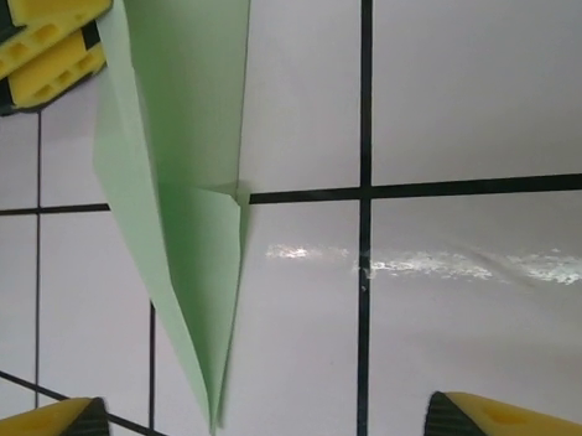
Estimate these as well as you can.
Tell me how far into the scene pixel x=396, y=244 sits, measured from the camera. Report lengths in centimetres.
14.8 cm
